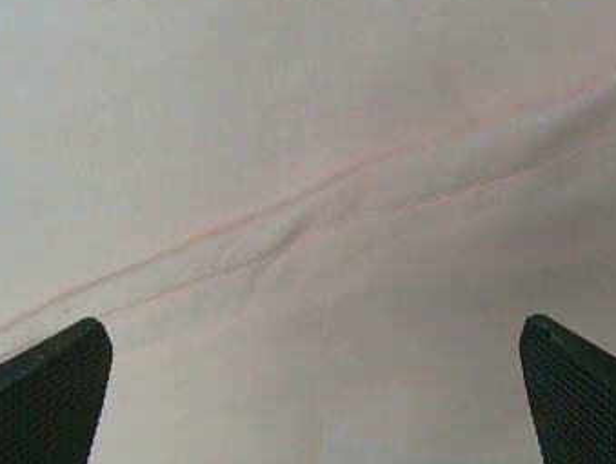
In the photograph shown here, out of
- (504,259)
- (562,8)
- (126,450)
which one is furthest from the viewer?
(126,450)

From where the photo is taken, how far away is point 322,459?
24.7 cm

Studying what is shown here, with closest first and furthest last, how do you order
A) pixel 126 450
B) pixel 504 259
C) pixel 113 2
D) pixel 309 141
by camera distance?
pixel 504 259 < pixel 309 141 < pixel 113 2 < pixel 126 450

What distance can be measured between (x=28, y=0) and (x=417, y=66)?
154 mm

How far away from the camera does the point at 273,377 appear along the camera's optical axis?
250 mm

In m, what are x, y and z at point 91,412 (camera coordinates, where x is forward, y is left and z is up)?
(0.140, 0.042, -0.035)

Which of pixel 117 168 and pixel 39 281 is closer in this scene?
pixel 117 168

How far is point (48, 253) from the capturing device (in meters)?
0.290

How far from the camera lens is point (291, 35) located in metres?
0.219

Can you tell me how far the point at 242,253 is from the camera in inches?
9.65

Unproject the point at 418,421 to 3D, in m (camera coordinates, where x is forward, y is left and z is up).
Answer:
(0.226, -0.036, -0.060)

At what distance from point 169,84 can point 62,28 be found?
5.1 centimetres

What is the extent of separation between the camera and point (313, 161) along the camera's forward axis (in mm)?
225

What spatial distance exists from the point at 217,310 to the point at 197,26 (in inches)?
3.82

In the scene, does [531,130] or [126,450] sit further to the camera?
[126,450]

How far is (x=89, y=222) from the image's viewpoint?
276mm

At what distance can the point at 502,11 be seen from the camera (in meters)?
0.188

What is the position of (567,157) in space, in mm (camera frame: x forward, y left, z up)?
(188, -70, 20)

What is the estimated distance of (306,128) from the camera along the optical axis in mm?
224

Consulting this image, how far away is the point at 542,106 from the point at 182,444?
7.24 inches

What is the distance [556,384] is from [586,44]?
98 mm

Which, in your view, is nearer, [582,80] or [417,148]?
[582,80]

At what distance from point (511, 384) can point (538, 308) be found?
2.6cm
